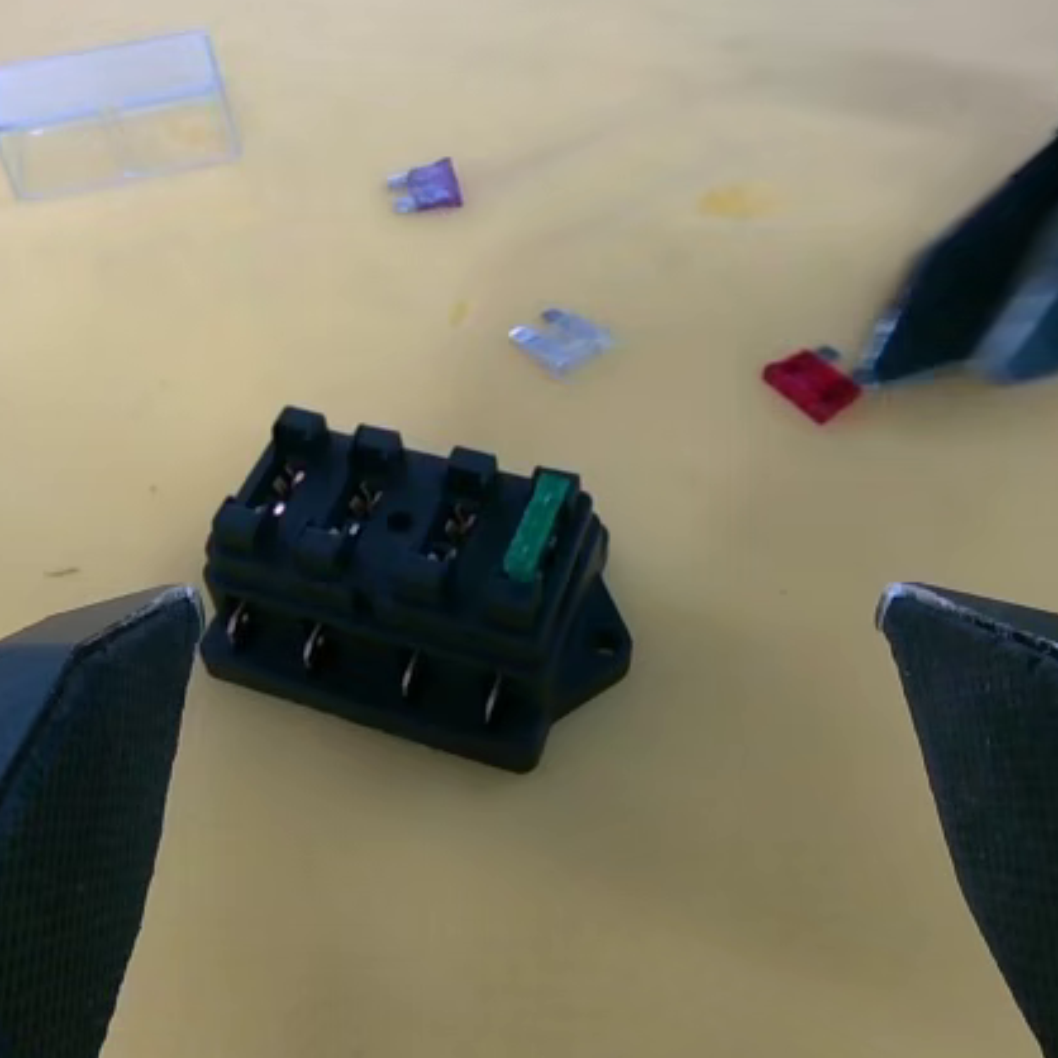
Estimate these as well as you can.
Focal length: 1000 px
Of the black fuse box seen at <411, 593> and the red fuse seen at <806, 378>, the camera is farther from the red fuse.
A ruler laid along the black fuse box seen at <411, 593> would read about 0.075 meters.
The real-world width of the black fuse box seen at <411, 593> is close to 0.049 meters.
